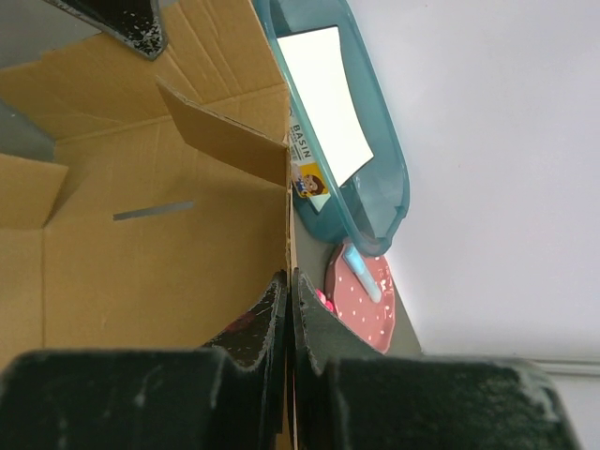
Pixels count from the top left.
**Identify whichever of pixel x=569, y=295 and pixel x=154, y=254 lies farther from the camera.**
pixel x=569, y=295

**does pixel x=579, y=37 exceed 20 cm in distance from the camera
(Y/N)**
Y.

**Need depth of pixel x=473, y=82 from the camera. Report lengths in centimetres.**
52

